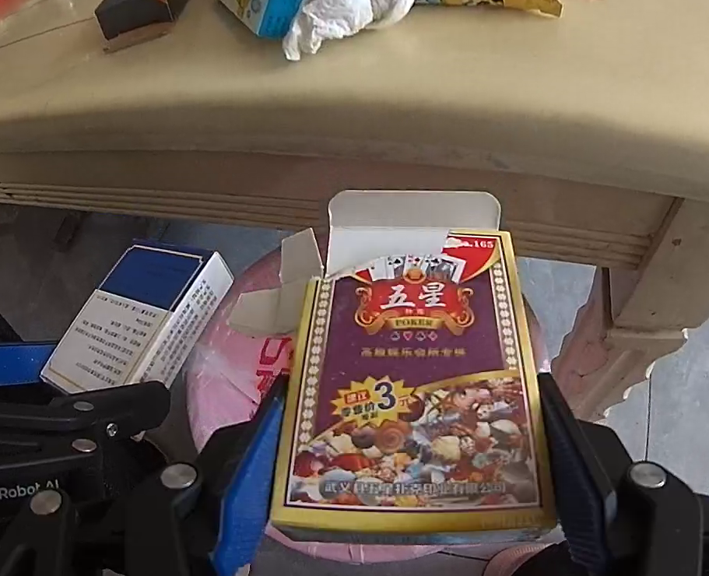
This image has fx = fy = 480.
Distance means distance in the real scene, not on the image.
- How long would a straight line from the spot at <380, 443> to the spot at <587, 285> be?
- approximately 0.602 meters
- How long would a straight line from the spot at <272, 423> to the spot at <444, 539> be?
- approximately 0.043 meters
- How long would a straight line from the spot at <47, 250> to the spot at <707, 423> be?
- approximately 1.167 meters
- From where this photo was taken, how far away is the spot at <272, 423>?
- approximately 0.098 meters
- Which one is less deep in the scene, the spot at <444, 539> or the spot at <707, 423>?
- the spot at <444, 539>
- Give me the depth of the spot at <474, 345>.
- approximately 0.111 meters
